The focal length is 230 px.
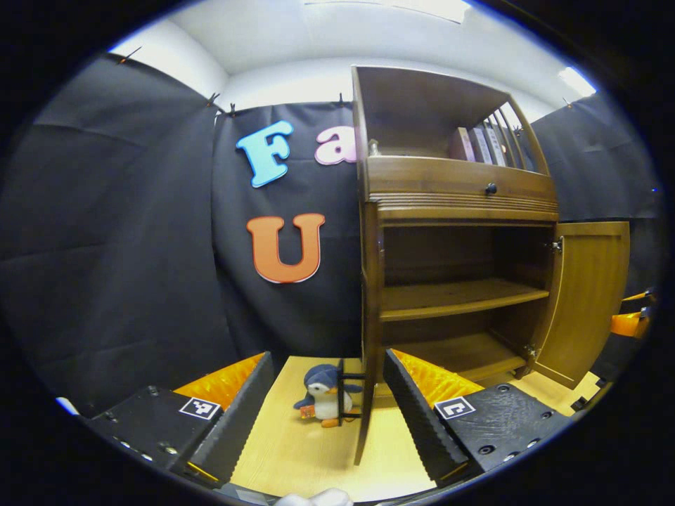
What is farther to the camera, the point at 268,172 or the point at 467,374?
the point at 268,172

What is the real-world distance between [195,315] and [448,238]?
0.94m

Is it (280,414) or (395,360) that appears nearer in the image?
(395,360)

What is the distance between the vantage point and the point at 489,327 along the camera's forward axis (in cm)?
70.8

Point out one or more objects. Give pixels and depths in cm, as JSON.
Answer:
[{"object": "small plush penguin", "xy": [324, 395], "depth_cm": 42.1}]

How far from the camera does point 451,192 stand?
0.40 metres

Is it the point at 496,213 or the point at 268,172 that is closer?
the point at 496,213

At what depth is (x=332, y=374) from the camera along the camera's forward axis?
1.396ft

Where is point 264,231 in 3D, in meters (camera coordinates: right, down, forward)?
(-0.280, -0.094, 0.832)

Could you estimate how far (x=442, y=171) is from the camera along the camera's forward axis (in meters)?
0.40

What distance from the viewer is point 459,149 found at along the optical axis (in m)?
0.61

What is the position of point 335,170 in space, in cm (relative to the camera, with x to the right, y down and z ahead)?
(-0.9, -37.3, 84.1)

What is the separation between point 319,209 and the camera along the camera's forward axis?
33.03 inches

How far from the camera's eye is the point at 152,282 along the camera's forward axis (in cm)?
51.0

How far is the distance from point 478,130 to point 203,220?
107.4 cm

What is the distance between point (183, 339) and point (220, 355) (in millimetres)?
190

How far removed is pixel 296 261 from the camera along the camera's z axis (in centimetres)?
83.7

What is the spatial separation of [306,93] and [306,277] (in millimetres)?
1019
